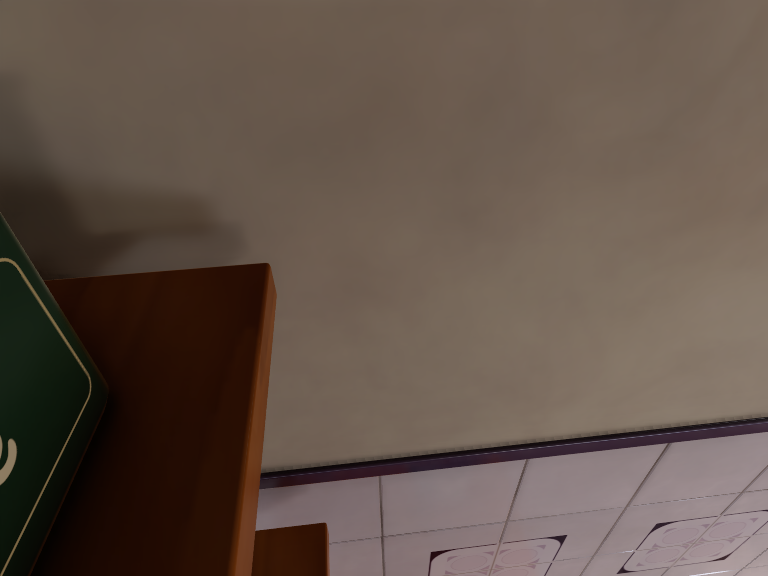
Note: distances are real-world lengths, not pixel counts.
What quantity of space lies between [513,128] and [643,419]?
34.4 cm

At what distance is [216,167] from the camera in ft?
0.817

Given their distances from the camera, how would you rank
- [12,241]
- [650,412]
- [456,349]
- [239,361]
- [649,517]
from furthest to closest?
[649,517]
[650,412]
[456,349]
[239,361]
[12,241]

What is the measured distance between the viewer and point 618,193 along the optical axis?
0.287 m

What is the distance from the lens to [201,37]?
0.688 feet

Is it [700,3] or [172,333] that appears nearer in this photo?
[172,333]

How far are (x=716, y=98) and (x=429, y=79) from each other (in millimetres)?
157

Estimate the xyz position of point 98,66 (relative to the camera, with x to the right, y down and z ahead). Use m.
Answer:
(-0.127, -0.098, 0.213)

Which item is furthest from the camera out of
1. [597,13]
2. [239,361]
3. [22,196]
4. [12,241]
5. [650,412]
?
[650,412]

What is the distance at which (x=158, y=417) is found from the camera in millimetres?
162

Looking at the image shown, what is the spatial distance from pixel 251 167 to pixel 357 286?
0.333ft

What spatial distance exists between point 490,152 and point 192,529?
0.722 feet

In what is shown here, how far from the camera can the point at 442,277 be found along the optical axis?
0.315 meters

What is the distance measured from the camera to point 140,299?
20.8cm

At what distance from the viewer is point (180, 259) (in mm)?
283

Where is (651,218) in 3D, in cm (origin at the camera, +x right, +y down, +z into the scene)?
(16.9, -4.4, 30.2)

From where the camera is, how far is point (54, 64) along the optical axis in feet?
0.690

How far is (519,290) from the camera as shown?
1.082ft

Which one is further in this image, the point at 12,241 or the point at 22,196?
the point at 22,196

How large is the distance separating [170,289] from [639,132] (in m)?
0.255

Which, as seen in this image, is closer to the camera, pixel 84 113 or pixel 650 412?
pixel 84 113

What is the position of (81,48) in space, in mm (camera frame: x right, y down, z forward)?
(-131, -104, 207)

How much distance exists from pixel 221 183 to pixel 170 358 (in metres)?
0.110
